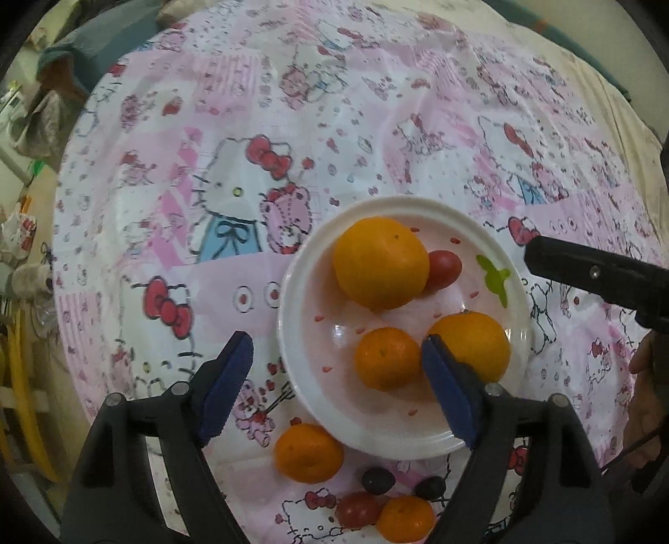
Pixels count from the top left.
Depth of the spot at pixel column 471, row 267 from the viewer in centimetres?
20.1

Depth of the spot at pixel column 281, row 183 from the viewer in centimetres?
20.8

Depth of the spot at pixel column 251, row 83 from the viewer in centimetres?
25.9

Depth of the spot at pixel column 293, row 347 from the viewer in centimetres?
15.6

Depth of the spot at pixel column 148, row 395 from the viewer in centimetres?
12.8

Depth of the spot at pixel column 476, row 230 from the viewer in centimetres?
19.8

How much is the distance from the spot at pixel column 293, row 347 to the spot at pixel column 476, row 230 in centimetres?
17.4

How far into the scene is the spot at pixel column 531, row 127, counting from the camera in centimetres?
26.4

